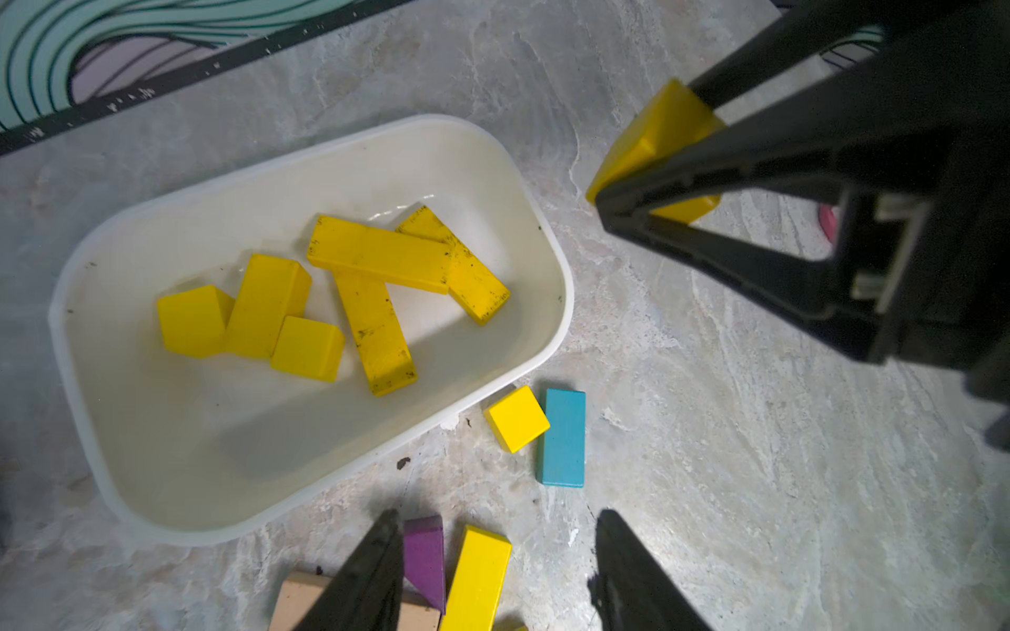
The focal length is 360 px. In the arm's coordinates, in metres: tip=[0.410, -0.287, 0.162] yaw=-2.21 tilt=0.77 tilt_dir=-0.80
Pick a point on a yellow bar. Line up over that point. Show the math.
Yellow bar: at (401, 259)
Going straight down, the gripper lands at: (464, 468)
Gap right in the image ≈ -0.047 m
Gap up in the image ≈ 0.124 m
Image right, in the arm's axes = (cos(yaw), sin(yaw)) = (cos(-2.21), sin(-2.21)) = (-0.597, -0.803)
Image up, in the arm's axes = (-sin(yaw), cos(yaw)) = (0.803, -0.597)
Move = gap right × image right + gap up × image up = -0.047 × (-0.597, -0.803) + 0.124 × (0.803, -0.597) = (0.128, -0.036) m
Target = tip + move = (0.410, -0.287) + (0.128, -0.036) = (0.538, -0.323) m
Distance to move = √(0.128² + (-0.036)²) = 0.133 m
Lined up before moving (within 0.02 m)? 0.133 ≥ 0.02, so no
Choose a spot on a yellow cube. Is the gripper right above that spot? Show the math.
Yellow cube: at (310, 343)
Going straight down, the gripper lands at: (464, 468)
Gap right in the image ≈ -0.096 m
Gap up in the image ≈ 0.070 m
Image right, in the arm's axes = (cos(yaw), sin(yaw)) = (cos(-2.21), sin(-2.21)) = (-0.597, -0.803)
Image up, in the arm's axes = (-sin(yaw), cos(yaw)) = (0.803, -0.597)
Move = gap right × image right + gap up × image up = -0.096 × (-0.597, -0.803) + 0.070 × (0.803, -0.597) = (0.114, 0.035) m
Target = tip + move = (0.410, -0.287) + (0.114, 0.035) = (0.524, -0.252) m
Distance to move = √(0.114² + 0.035²) = 0.119 m
Lined up (within 0.02 m)? 0.119 ≥ 0.02, so no
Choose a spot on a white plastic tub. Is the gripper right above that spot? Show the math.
White plastic tub: at (215, 441)
Going straight down, the gripper lands at: (464, 468)
Gap right in the image ≈ -0.151 m
Gap up in the image ≈ 0.017 m
Image right, in the arm's axes = (cos(yaw), sin(yaw)) = (cos(-2.21), sin(-2.21)) = (-0.597, -0.803)
Image up, in the arm's axes = (-sin(yaw), cos(yaw)) = (0.803, -0.597)
Move = gap right × image right + gap up × image up = -0.151 × (-0.597, -0.803) + 0.017 × (0.803, -0.597) = (0.104, 0.111) m
Target = tip + move = (0.410, -0.287) + (0.104, 0.111) = (0.514, -0.176) m
Distance to move = √(0.104² + 0.111²) = 0.152 m
Lined up (within 0.02 m)? 0.152 ≥ 0.02, so no
